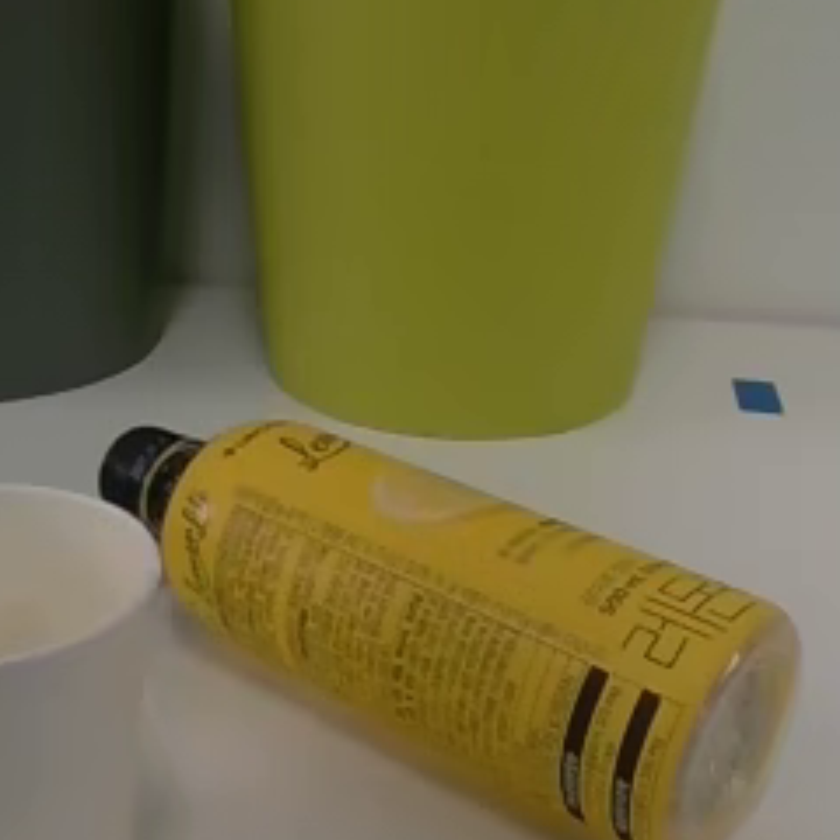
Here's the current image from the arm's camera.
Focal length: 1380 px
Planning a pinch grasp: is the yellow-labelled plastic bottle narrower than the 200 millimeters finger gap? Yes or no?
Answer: Yes
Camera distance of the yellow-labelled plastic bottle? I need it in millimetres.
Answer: 290 millimeters
